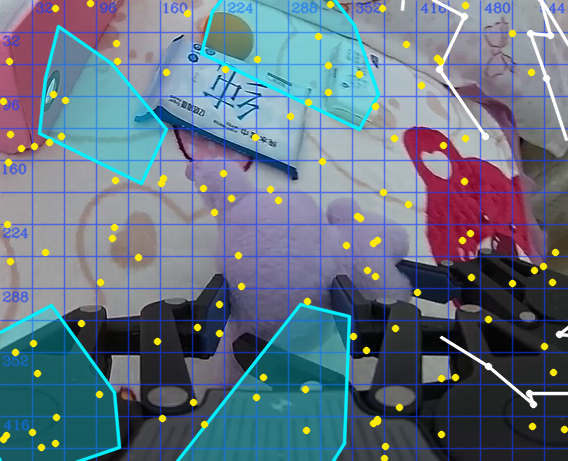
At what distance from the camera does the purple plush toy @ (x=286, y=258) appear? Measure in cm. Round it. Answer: 15
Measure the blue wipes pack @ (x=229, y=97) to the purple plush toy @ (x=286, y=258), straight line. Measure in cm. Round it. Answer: 16
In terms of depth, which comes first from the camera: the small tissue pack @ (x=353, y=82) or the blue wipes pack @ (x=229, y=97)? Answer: blue wipes pack
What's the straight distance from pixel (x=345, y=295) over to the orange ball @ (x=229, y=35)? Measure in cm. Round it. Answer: 23
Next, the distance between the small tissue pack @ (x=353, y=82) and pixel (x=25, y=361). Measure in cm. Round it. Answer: 33
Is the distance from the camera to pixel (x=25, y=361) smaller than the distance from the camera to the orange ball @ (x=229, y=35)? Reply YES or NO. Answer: YES
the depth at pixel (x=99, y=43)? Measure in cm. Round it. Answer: 26
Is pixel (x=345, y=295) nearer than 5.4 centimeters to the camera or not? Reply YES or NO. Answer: NO
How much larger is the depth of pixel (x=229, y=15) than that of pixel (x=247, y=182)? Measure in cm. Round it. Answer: 11
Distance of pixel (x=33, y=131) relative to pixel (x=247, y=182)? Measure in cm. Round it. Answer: 13
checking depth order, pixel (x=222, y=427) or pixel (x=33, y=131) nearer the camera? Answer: pixel (x=222, y=427)
